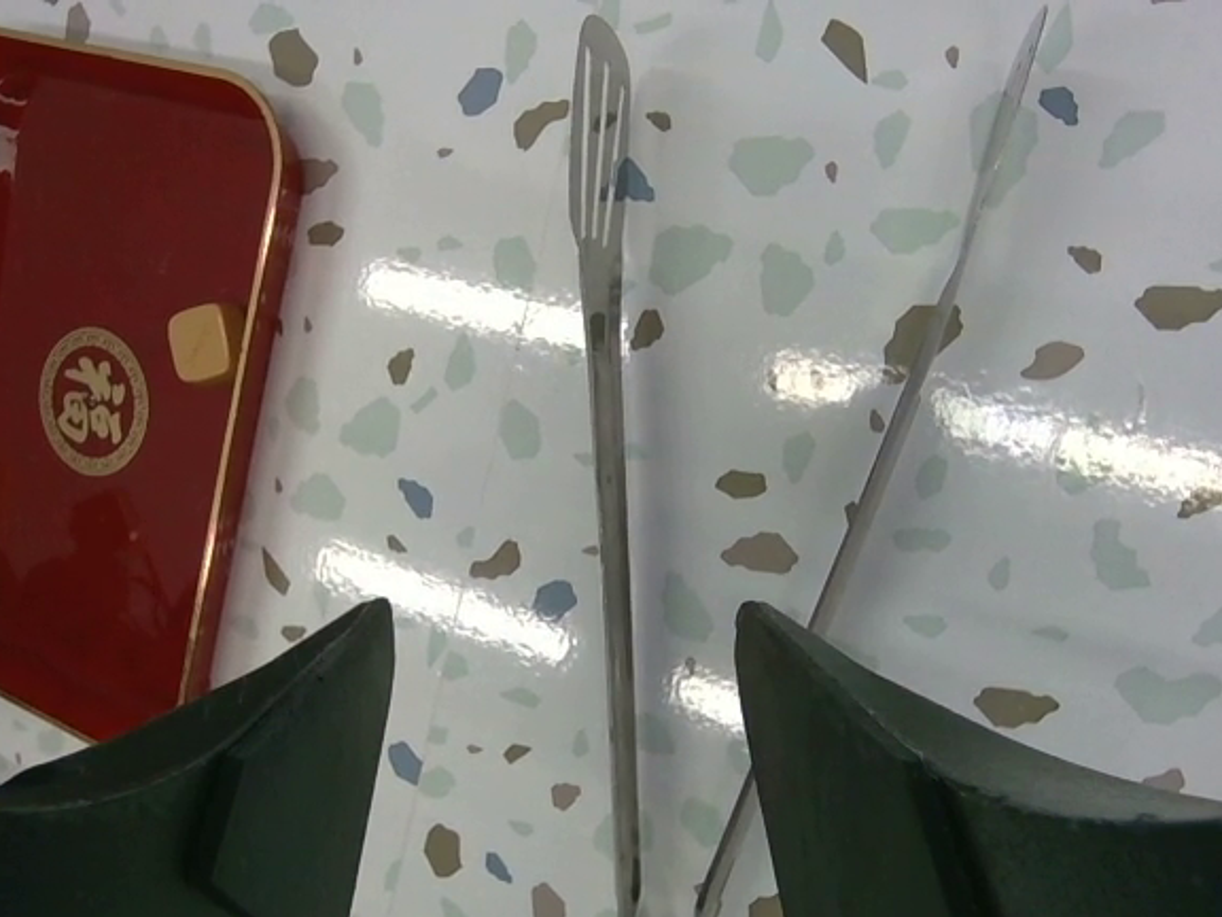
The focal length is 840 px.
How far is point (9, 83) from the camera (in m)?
0.311
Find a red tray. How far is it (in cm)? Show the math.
Location: (98, 192)
Opposite edges: (8, 694), (125, 55)
Span in pixels = sqrt((125 - 8)^2 + (694 - 55)^2) = 650 px
True span: about 23.9 cm
Distance from the camera = focal length * true span / span in pixels = 840 * 23.9 / 650 = 30.9 cm
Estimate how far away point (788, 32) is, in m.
0.221
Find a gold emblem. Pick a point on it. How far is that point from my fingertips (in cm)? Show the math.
Where the fingertips would meet: at (562, 623), depth: about 14.9 cm
Gold emblem: at (94, 391), depth: about 31.3 cm
Forward = object depth - fingertip depth = 31.3 - 14.9 = 16.4 cm
Right of the fingertips: about -17.8 cm
Down from the fingertips: about -6.7 cm
Total distance = sqrt(forward^2 + right^2 + down^2) = sqrt(16.4^2 + (-17.8)^2 + (-6.7)^2) = 25.1 cm
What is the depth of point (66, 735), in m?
0.341
